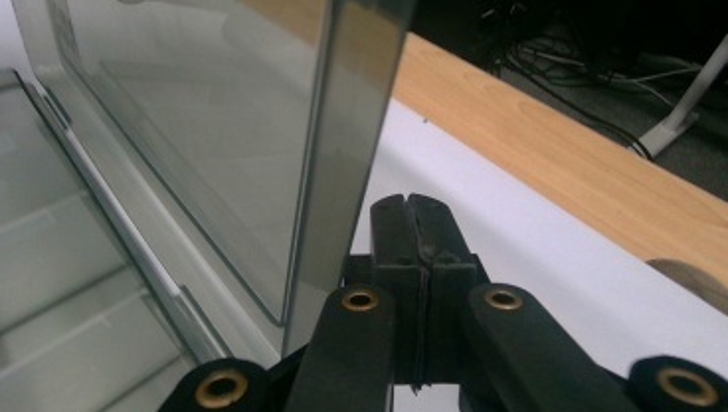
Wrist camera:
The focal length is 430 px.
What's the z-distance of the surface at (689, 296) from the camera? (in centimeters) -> It's about 17.6 centimeters away.
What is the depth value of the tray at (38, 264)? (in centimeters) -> Looks like 14.4 centimeters.
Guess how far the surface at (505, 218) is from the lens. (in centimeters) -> 19.9 centimeters, roughly.
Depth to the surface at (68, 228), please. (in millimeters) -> 143 millimeters from the camera.
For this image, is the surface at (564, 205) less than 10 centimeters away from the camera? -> No
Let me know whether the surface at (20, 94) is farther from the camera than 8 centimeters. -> Yes
